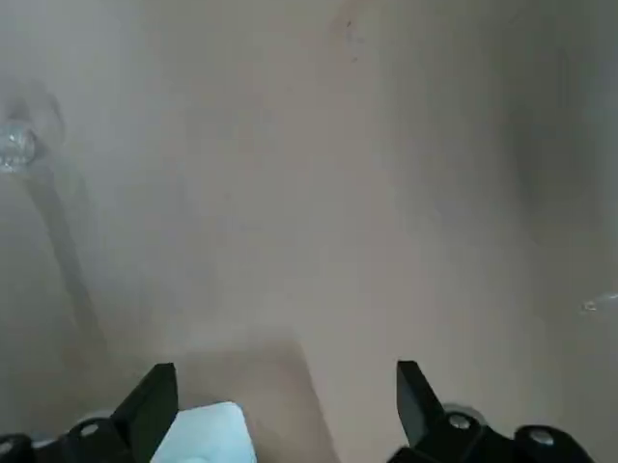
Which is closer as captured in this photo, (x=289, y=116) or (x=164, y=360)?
(x=289, y=116)

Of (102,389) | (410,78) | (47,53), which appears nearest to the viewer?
(410,78)

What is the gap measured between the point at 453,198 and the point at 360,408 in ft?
0.660

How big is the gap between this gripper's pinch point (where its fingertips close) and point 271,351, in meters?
0.187

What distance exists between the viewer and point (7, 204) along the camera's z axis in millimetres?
336

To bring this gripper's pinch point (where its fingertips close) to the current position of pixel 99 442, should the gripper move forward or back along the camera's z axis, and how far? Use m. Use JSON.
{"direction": "back", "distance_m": 0.065}

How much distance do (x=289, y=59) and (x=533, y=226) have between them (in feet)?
0.778

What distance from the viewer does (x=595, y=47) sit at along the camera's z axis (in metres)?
0.277

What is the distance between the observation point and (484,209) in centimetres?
30.0

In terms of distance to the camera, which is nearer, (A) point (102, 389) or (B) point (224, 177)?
(B) point (224, 177)

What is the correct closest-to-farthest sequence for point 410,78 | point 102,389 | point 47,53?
point 410,78 < point 47,53 < point 102,389

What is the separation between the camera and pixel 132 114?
314 mm

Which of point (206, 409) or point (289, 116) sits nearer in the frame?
point (289, 116)

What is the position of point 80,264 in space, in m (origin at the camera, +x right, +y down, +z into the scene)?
(-0.209, 0.029, 0.339)

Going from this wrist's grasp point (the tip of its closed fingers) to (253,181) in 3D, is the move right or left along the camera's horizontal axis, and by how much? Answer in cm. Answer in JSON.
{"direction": "left", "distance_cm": 3.9}

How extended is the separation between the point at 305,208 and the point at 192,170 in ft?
0.333

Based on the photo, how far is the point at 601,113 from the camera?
282mm

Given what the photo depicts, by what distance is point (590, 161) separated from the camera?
0.288 meters

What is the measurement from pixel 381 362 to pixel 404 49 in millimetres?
258

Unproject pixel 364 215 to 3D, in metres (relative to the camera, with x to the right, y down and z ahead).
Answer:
(0.045, -0.014, 0.310)

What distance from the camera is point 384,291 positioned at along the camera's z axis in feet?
1.040

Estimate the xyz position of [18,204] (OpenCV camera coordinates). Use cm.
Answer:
(-26.4, -2.5, 33.5)

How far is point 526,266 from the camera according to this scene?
0.303 metres

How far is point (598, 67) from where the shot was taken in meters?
0.278

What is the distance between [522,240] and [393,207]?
0.353 feet

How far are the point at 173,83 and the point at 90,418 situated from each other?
12.80 inches

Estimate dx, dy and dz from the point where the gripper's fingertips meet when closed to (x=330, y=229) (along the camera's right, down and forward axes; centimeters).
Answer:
(2.6, -5.8, 15.8)
